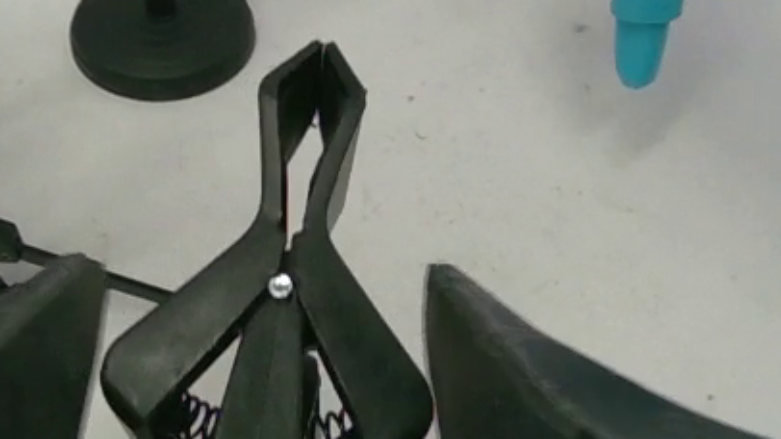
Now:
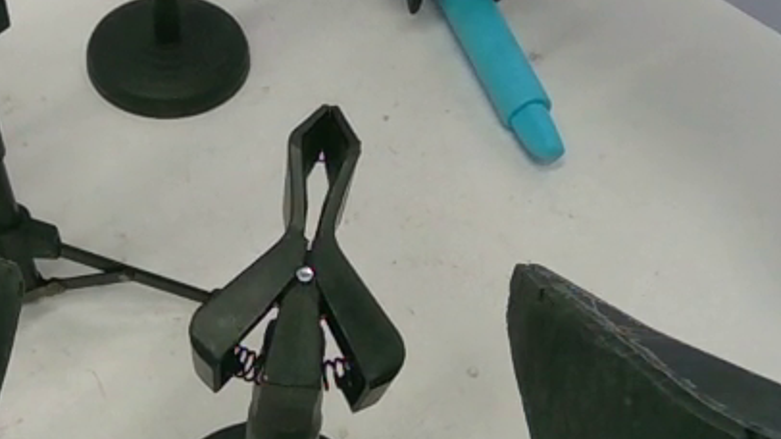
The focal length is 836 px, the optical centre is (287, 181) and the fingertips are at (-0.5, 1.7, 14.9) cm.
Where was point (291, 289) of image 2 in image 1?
[259, 310]
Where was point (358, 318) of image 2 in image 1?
[360, 353]
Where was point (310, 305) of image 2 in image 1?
[288, 333]
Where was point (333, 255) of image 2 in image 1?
[325, 257]
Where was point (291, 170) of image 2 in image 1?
[265, 130]
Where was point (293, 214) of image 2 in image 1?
[265, 195]
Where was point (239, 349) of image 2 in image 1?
[186, 397]
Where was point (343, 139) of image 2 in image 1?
[340, 88]
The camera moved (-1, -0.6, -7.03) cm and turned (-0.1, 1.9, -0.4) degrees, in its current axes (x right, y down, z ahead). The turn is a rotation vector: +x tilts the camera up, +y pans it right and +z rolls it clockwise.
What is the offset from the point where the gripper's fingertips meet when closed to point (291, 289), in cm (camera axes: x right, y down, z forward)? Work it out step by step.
In image 1: (259, 310)
Lens distortion: small
With the camera's turn undone = (259, 310) rotated by (0.1, -1.9, 0.4) degrees = (230, 308)
Parallax in x = 230 − 291 = -61 px
Pixels from centre = 230 − 287 = -57 px
Depth = (focal length × move right − pixels from centre × move ahead) / parallax = (836 × (-1) − (-57) × (-7.03)) / (-61) = (-836 − 400.71) / (-61) = -1236.71 / (-61) = 20.3 cm
Right of the camera = (x − centre x) × depth / focal length = (291 − 287) × 20.3 / 836 = 0.1 cm
Down from the camera = (y − centre y) × depth / focal length = (289 − 181) × 20.3 / 836 = 2.6 cm
From the fingertips = (right, down, depth) − fingertips = (0.1, 2.6, 20.3) − (-0.5, 1.7, 14.9) = (0.6, 0.9, 5.4) cm
Between the fingers? no
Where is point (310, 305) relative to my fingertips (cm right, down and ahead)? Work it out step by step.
In image 1: (288, 333)
Lens distortion: small
With the camera's turn undone = (288, 333) rotated by (0.1, -1.9, 0.4) degrees = (259, 331)
Parallax in x = 259 − 310 = -51 px
Pixels from centre = 259 − 287 = -28 px
Depth = (focal length × move right − pixels from centre × move ahead) / parallax = (836 × (-1) − (-28) × (-7.03)) / (-51) = (-836 − 196.84) / (-51) = -1032.84 / (-51) = 20.3 cm
Right of the camera = (x − centre x) × depth / focal length = (310 − 287) × 20.3 / 836 = 0.6 cm
Down from the camera = (y − centre y) × depth / focal length = (305 − 181) × 20.3 / 836 = 3.0 cm
From the fingertips = (right, down, depth) − fingertips = (0.6, 3.0, 20.3) − (-0.5, 1.7, 14.9) = (1.1, 1.3, 5.4) cm
Between the fingers? no
